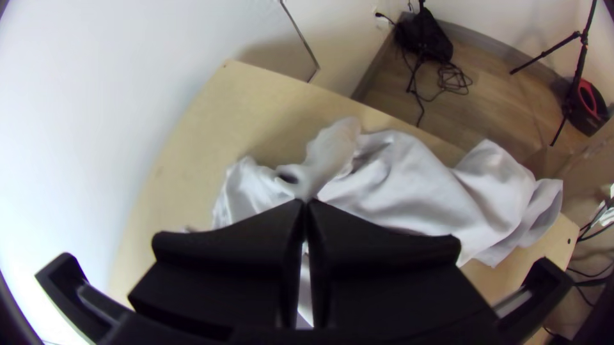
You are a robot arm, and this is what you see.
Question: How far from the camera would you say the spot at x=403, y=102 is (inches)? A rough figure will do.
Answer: 46

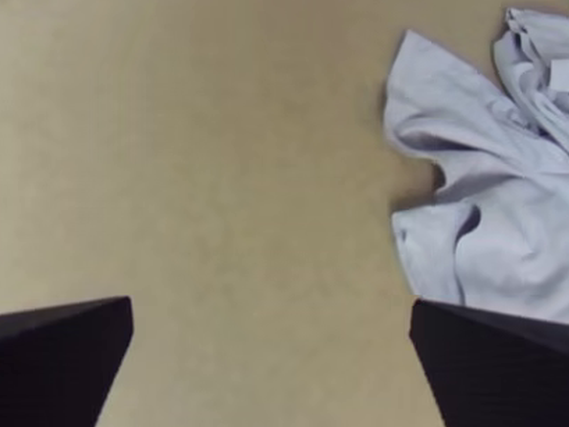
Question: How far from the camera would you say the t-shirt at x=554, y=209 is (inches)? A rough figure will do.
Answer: 15

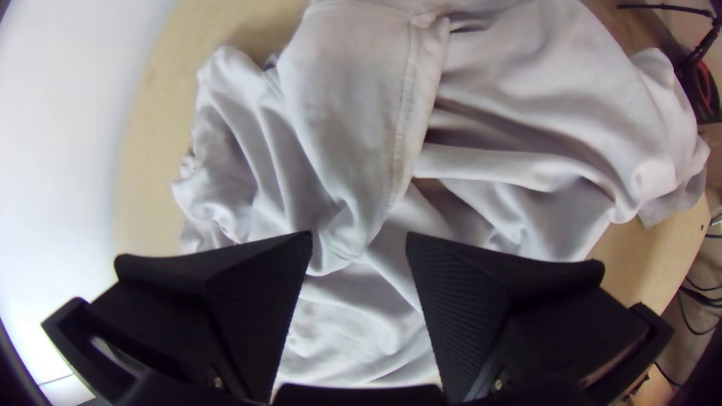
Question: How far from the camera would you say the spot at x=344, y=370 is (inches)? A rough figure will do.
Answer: 8

